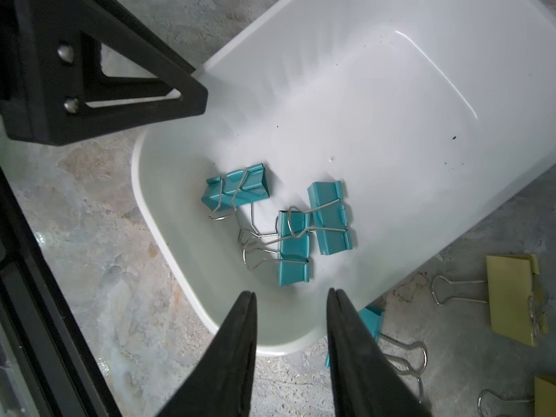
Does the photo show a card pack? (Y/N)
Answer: N
The teal clip @ (373, 318) and the point at (304, 392): distance? Reply in plain English. Write "NOT_FOUND" for anything that's not in the picture.
Answer: The segment joining the teal clip @ (373, 318) and the point at (304, 392) has a length of 76mm.
Along the viewing direction, how far away is the point at (320, 141)? Reply in plain English.
Answer: Seen from the camera, the point at (320, 141) lies at a depth of 198mm.
Calculate the distance from the point at (81, 369) to the point at (379, 229). Reply in plain English.
Answer: The straight-line distance between the point at (81, 369) and the point at (379, 229) is 287mm.
